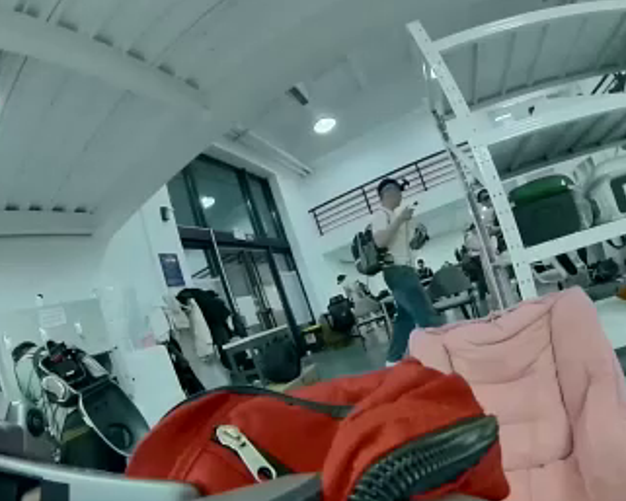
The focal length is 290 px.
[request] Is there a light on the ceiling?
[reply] Yes, a round one
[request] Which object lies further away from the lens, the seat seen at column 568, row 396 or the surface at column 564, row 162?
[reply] the surface at column 564, row 162
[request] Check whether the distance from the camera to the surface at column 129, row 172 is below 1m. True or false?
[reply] false
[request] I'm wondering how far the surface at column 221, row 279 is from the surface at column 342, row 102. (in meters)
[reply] 4.2m
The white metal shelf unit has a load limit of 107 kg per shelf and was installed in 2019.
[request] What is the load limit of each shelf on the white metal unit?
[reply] 107 kg
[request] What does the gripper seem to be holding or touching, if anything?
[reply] Possibly the red zippered fabric item
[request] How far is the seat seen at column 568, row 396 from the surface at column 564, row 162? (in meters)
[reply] 1.2m
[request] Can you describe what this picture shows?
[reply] It is a tilted view of a large indoor room with a red zippered fabric item up close, a pink padded chair, white metal shelves, tall dark-framed windows and a person walking with a backpack.
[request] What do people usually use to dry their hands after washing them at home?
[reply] A towel
